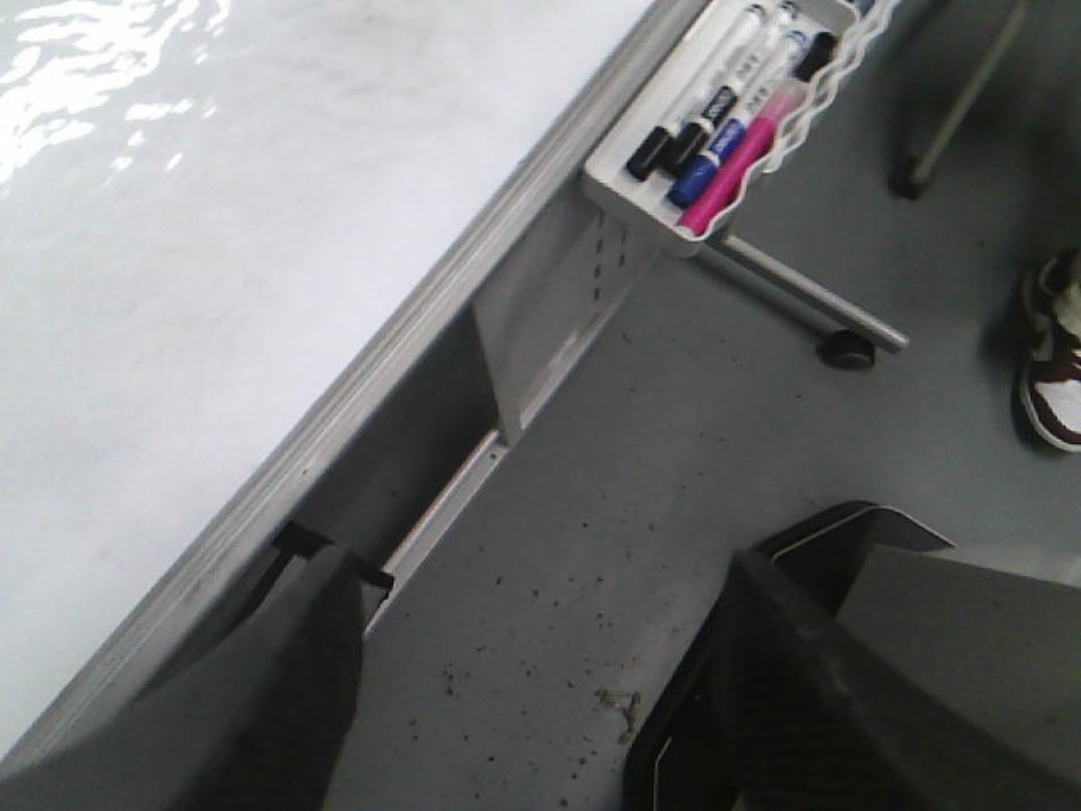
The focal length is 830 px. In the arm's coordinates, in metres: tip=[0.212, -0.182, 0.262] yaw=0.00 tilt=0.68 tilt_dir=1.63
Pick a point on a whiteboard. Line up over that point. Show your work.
Whiteboard: at (203, 254)
Where the gripper would land: (551, 644)
Offset right in the image ≈ -0.104 m
Offset up in the image ≈ 0.103 m
Image right, in the arm's axes = (cos(yaw), sin(yaw)) = (cos(0.00), sin(0.00)) = (1.000, 0.000)
Image up, in the arm's axes = (-sin(yaw), cos(yaw)) = (0.000, 1.000)
Move = offset right * image right + offset up * image up = -0.104 * (1.000, 0.000) + 0.103 * (0.000, 1.000) = (-0.104, 0.103) m
Goal = tip + move = (0.212, -0.182) + (-0.104, 0.103) = (0.108, -0.079) m
Length of the move = sqrt((-0.104)^2 + 0.103^2) = 0.146 m
Already lined up (within 0.02 m)? 0.146 >= 0.02, so no
